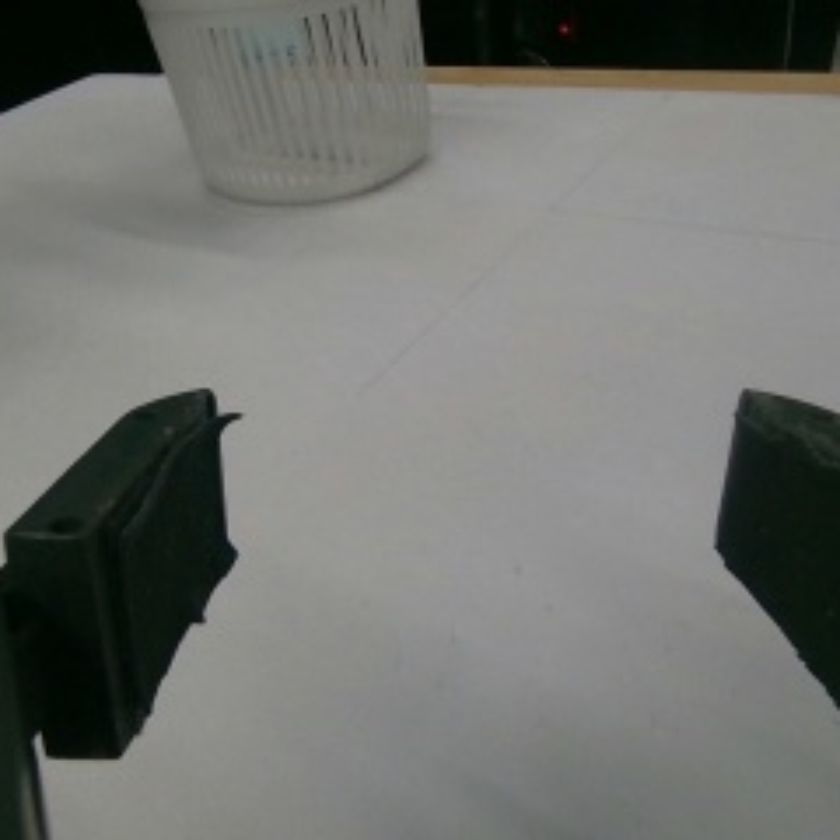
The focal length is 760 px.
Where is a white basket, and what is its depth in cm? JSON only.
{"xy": [295, 75], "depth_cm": 32.3}
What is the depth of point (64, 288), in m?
0.331
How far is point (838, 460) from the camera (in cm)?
8.1
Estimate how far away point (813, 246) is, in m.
0.263
